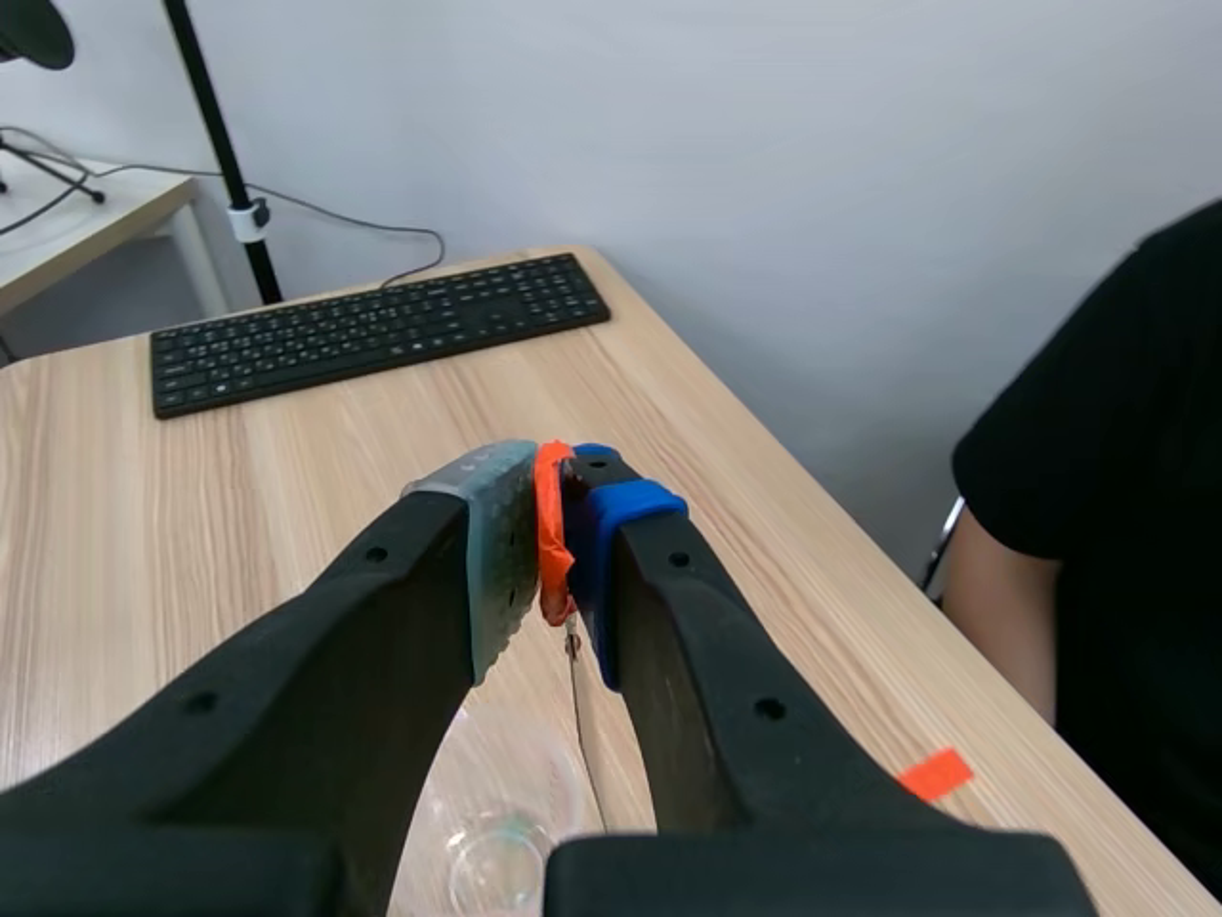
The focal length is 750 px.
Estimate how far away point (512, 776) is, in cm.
41.9
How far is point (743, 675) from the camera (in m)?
0.070
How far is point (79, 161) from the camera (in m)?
0.965
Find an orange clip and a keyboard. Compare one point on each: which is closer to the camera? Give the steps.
Orange clip: pixel (944, 772), depth ~ 42.6 cm
Keyboard: pixel (243, 358), depth ~ 66.7 cm
Comparison: 42.6 < 66.7
Answer: orange clip
